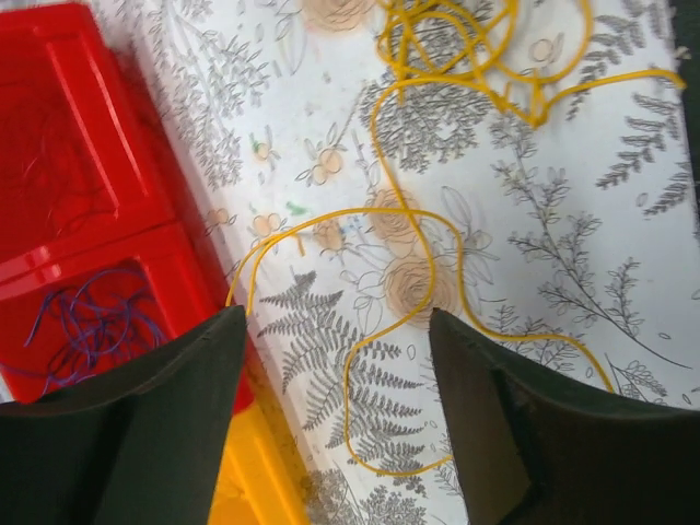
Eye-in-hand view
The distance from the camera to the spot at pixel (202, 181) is 258 millimeters.
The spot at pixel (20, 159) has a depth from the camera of 325 millimeters.
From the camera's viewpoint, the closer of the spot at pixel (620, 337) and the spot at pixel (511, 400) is the spot at pixel (511, 400).
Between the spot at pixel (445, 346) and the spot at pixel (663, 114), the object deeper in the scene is the spot at pixel (663, 114).
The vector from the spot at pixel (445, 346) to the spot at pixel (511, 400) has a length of 48 millimeters.
